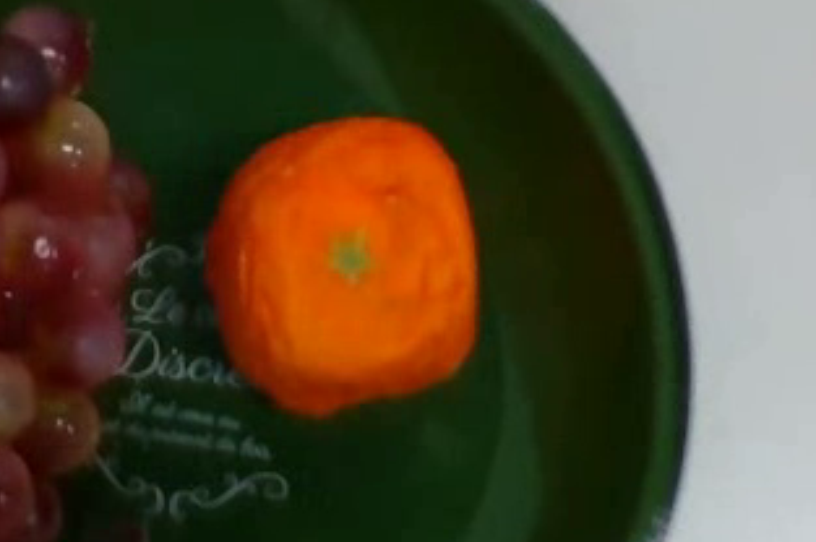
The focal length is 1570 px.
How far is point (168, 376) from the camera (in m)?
0.35
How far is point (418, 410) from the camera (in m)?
0.35
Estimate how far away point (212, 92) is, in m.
0.36
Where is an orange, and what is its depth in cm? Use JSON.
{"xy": [342, 251], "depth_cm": 31.0}
